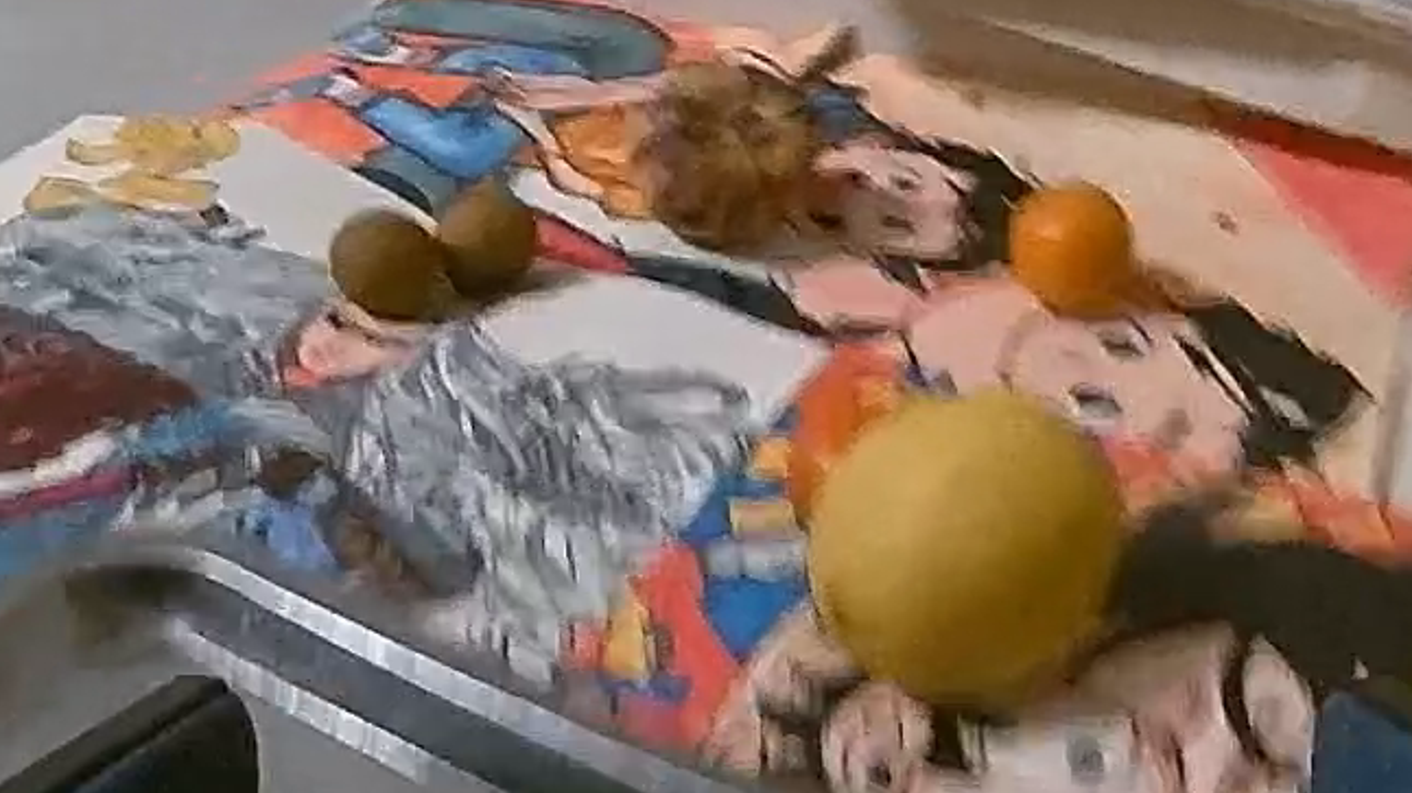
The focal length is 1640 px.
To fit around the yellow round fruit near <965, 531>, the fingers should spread 0.055 metres.
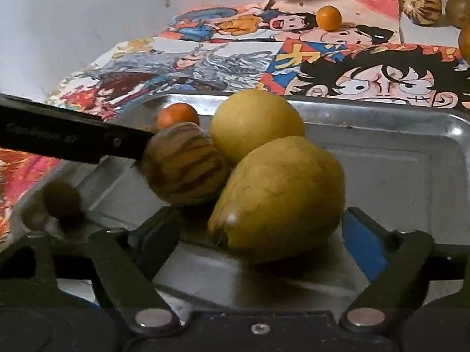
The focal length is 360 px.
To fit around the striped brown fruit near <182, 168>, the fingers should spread 0.044 metres.
